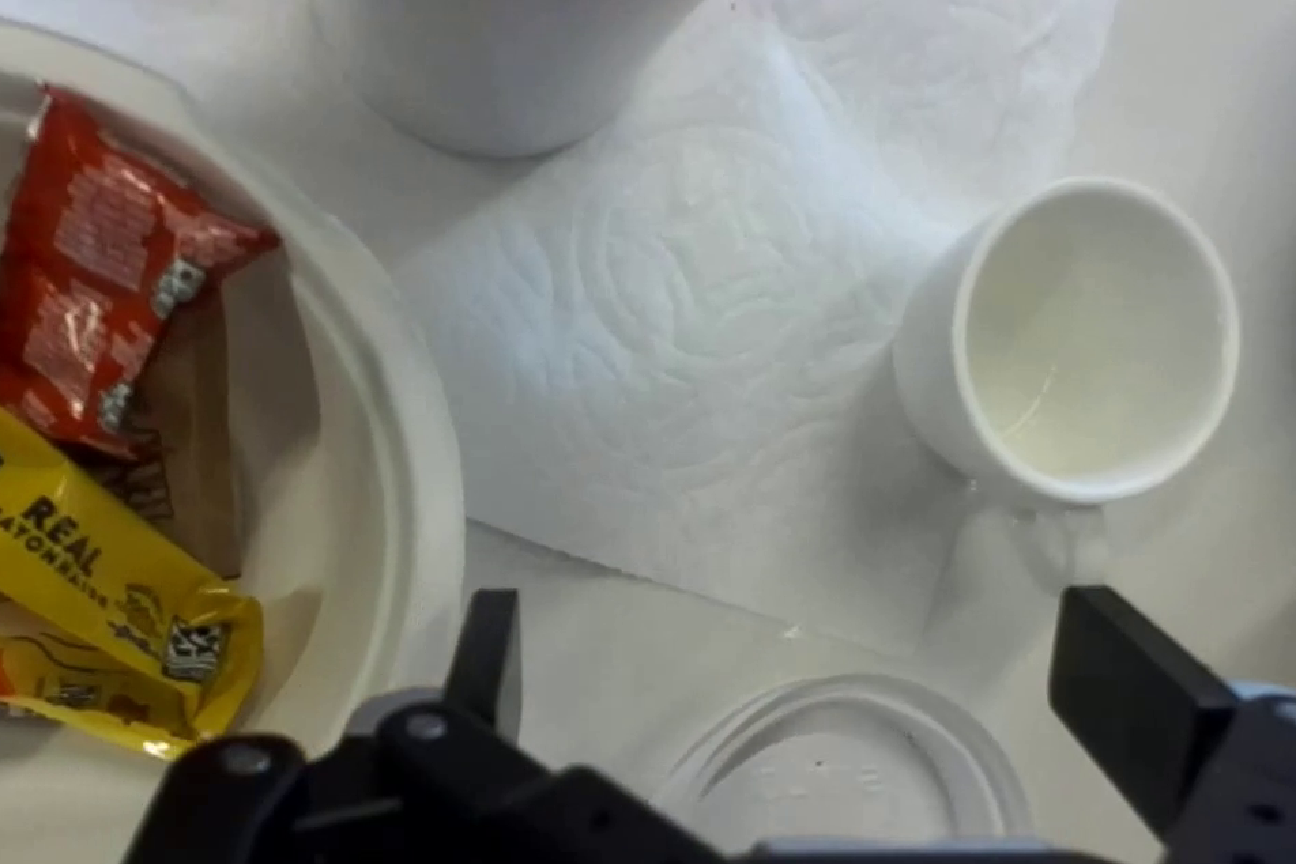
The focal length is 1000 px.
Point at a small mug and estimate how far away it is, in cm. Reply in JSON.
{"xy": [1089, 340], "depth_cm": 21.9}
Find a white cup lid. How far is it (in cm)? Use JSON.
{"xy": [852, 761], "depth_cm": 22.9}
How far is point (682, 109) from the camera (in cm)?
21.7
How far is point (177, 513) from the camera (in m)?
0.190
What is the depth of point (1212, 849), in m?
0.088
